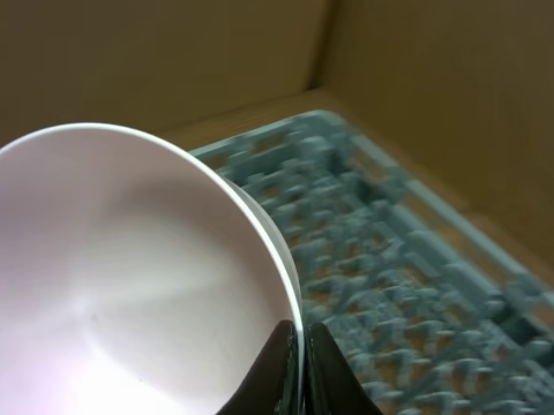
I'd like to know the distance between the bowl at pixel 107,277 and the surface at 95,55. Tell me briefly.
About 37.5 centimeters.
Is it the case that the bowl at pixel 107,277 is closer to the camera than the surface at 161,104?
Yes
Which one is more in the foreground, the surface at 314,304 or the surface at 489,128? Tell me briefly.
Pretty sure it's the surface at 314,304.
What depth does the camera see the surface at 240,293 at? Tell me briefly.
It's 13.8 centimeters away.
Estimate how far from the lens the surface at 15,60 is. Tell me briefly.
About 39.2 centimeters from the camera.
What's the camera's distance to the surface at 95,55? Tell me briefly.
I'd say 43.7 centimeters.
